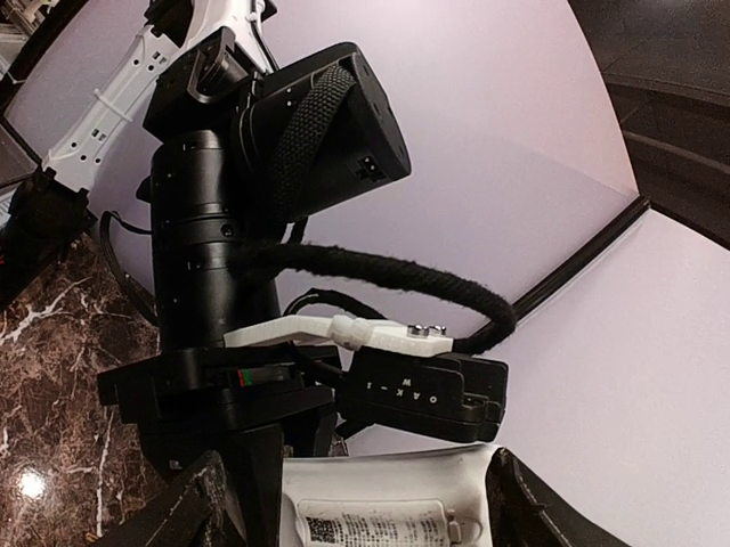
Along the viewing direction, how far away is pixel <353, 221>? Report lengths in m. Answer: 0.685 meters
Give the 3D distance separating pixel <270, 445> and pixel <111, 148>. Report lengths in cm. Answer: 38.1 centimeters
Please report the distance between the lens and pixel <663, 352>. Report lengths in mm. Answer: 554 millimeters
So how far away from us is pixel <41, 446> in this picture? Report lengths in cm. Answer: 27.8 centimeters
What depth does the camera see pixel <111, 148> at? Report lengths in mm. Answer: 353 millimeters
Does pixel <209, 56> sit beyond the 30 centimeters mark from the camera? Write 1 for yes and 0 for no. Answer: 0
